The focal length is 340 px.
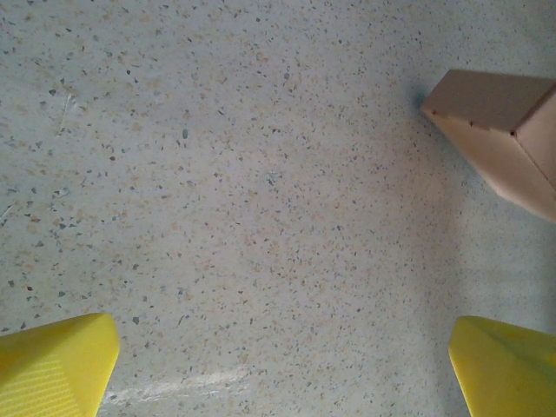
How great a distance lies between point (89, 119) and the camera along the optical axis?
0.17 m

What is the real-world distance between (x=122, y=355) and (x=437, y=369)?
324 mm

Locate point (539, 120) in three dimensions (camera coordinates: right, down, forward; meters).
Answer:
(0.165, -0.055, 0.210)

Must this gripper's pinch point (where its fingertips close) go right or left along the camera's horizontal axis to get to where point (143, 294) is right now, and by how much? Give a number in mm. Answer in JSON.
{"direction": "left", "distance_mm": 74}

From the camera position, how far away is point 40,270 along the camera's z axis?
15.5 cm

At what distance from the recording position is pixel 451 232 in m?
0.36

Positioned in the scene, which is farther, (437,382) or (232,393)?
(437,382)

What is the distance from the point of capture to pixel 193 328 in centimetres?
19.9

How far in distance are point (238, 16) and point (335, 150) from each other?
4.50 inches

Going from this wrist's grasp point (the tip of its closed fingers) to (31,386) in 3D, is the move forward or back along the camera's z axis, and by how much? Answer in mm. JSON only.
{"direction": "back", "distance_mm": 29}

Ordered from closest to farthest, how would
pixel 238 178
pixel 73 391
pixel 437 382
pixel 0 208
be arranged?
pixel 73 391 < pixel 0 208 < pixel 238 178 < pixel 437 382

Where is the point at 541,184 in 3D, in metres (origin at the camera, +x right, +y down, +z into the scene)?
(0.194, -0.017, 0.247)

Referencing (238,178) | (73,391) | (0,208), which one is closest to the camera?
(73,391)

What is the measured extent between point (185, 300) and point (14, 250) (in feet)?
0.28

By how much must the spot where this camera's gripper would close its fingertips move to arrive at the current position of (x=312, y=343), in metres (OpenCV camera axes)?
(0.025, 0.068, 0.161)

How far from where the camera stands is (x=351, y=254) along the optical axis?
0.28 metres

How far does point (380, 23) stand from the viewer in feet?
0.94

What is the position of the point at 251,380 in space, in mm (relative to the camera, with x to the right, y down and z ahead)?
(-18, 114, 224)

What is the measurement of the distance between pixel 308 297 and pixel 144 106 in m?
0.17

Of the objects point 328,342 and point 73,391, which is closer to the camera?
point 73,391

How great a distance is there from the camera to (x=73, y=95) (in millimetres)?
160

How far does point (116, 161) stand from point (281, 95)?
0.12 meters

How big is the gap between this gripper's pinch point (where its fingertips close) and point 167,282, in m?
0.12

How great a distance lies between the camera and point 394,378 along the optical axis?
1.032ft

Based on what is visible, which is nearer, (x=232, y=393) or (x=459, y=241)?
(x=232, y=393)

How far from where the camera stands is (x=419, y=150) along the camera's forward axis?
1.063 feet

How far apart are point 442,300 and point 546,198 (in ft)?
0.48
